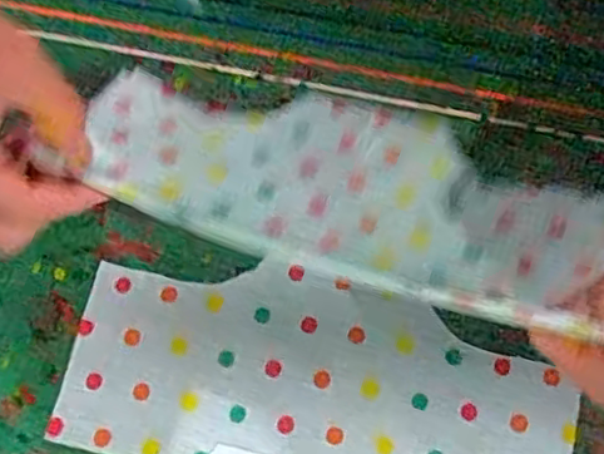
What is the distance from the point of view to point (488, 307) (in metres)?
0.364

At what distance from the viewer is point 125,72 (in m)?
0.463

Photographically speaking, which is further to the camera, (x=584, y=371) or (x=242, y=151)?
(x=242, y=151)

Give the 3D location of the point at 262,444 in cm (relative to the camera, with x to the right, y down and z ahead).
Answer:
(-2.1, 12.1, 43.7)

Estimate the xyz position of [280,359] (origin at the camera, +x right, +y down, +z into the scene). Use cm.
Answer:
(-1.2, 7.6, 44.8)

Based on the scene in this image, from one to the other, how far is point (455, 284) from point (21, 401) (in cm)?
25.9

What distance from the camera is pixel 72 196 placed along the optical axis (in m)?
0.381

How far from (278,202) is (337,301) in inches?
3.15

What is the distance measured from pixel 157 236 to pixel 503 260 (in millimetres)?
206

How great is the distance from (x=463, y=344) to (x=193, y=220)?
0.170 m

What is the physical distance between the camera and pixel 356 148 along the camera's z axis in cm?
44.5

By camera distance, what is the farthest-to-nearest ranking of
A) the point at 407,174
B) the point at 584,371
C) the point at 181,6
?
the point at 181,6
the point at 407,174
the point at 584,371

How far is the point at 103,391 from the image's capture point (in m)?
0.452

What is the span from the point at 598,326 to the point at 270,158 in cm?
19.6

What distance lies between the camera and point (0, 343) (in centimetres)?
46.9

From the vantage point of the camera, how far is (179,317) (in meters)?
0.459

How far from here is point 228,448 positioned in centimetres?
43.9

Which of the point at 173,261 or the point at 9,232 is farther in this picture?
the point at 173,261

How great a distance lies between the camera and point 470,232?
40.7cm

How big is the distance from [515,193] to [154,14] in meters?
0.266

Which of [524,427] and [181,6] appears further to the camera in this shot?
[181,6]

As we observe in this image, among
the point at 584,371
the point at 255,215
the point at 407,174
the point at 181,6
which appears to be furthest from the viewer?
the point at 181,6

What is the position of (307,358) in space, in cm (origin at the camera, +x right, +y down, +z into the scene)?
(0.4, 7.5, 44.6)
